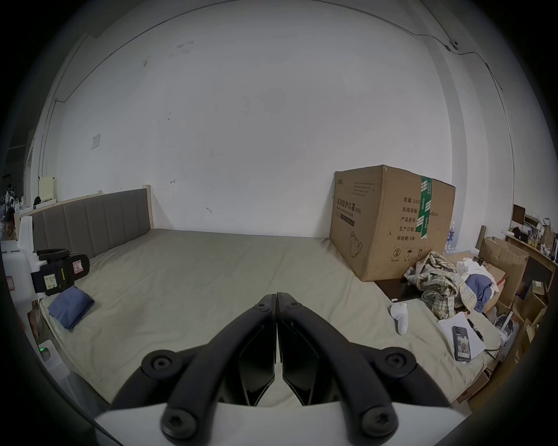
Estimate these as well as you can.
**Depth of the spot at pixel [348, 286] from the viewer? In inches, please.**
about 24.0 inches

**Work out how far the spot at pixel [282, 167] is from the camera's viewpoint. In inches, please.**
about 43.5 inches

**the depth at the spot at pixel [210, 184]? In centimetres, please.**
about 113.9 centimetres

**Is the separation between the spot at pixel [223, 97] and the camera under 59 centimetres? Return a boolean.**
false

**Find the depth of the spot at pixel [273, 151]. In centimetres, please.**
about 107.6 centimetres

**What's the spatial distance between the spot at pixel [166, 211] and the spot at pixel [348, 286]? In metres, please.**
about 1.416 metres

